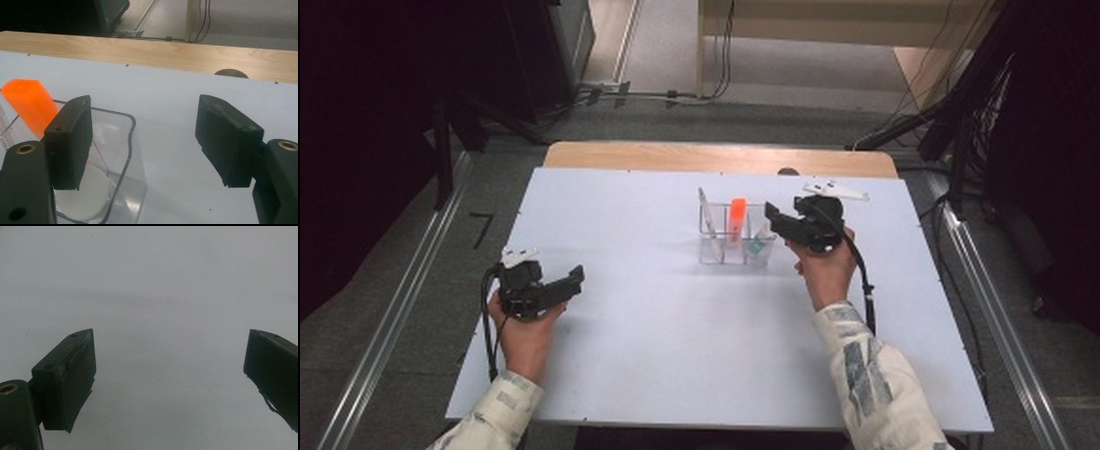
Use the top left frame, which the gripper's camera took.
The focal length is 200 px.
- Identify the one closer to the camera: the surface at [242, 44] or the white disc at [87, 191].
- The white disc at [87, 191]
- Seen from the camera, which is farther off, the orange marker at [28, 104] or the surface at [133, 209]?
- The surface at [133, 209]
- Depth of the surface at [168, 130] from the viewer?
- 23 cm
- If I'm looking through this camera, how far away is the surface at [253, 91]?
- 26 cm
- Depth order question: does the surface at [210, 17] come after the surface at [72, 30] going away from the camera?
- Yes
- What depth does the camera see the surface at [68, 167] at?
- 7 cm
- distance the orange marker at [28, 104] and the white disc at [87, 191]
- 6 cm
